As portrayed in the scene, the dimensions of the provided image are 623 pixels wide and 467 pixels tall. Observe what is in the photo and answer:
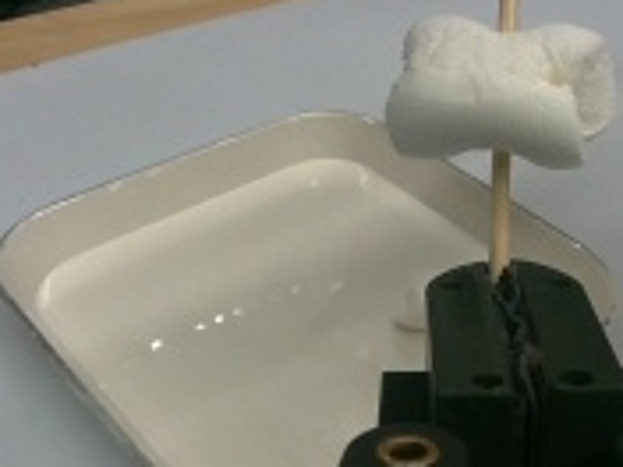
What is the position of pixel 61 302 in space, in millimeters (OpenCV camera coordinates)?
(-77, 22, 252)

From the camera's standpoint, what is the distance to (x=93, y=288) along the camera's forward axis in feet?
0.84

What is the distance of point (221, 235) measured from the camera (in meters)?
0.28

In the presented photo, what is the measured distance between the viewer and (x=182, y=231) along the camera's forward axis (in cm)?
27.9

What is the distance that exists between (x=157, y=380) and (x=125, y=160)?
11.8 cm

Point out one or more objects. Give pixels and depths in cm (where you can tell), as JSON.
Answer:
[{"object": "thin wooden skewer", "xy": [500, 206]}, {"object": "white tray", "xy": [90, 214], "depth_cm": 26.9}]

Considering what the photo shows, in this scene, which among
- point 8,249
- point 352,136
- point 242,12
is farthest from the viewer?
point 242,12

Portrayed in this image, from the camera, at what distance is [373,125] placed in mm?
305

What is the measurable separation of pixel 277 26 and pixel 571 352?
0.36m

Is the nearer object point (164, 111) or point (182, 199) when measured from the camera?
point (182, 199)

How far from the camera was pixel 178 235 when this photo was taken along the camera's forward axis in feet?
0.91

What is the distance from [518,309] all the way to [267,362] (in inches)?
5.71

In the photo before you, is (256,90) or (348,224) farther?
(256,90)

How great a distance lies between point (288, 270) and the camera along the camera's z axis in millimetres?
263

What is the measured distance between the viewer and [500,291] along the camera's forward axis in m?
0.10

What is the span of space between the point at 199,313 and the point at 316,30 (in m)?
0.21

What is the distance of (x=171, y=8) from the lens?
47.8 centimetres

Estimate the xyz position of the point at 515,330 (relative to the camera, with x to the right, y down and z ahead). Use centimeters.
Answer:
(2.4, 1.2, 8.9)
